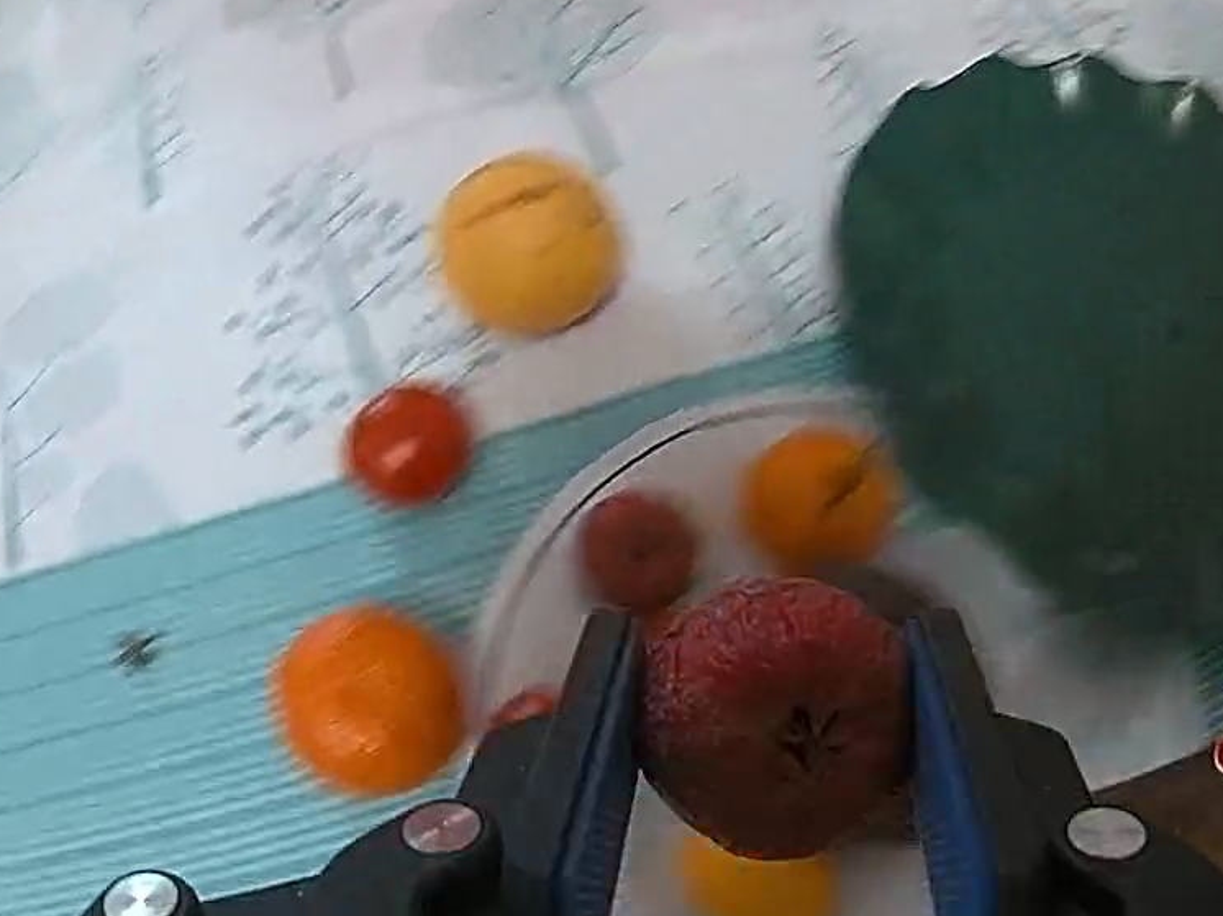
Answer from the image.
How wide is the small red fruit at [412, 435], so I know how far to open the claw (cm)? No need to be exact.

About 3 cm.

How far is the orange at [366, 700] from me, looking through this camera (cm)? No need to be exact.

About 21 cm.

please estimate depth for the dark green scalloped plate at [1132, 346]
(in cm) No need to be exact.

About 33 cm.

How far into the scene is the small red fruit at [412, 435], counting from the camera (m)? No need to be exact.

About 0.25 m.

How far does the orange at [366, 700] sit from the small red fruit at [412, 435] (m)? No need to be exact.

About 0.08 m.

